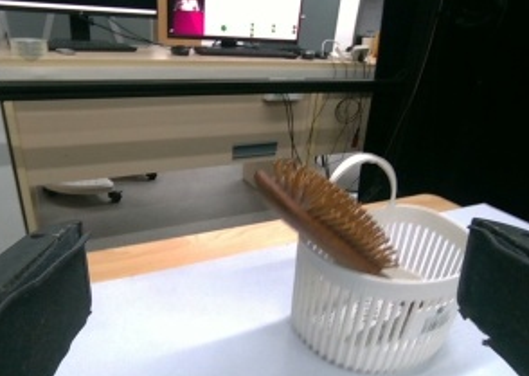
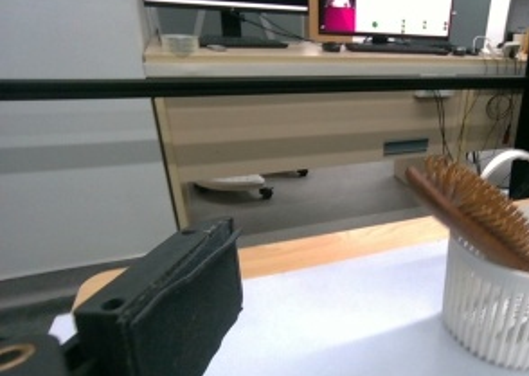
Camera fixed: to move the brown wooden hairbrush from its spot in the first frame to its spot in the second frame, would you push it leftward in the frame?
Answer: no
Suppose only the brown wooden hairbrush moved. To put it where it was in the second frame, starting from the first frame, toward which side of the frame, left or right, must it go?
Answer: right
